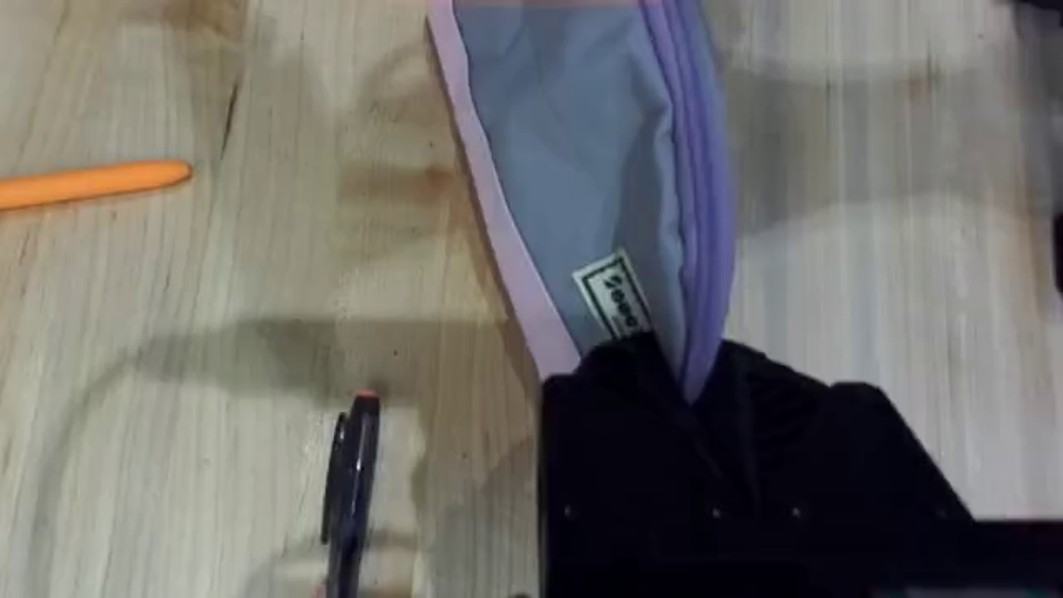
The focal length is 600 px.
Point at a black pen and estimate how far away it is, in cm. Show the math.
Pixel: (351, 489)
Edges: (326, 491), (371, 496)
Size in pixels = √((371 - 326)² + (496 - 491)²) = 45 px
Real size ≈ 1.6 cm
Depth = focal length × real size / size in pixels = 600 × 1.6 / 45 = 21.3 cm
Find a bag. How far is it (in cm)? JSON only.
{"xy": [582, 166], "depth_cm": 19.3}
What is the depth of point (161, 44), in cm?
24.0
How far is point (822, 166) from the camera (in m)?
0.297
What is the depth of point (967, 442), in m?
0.290
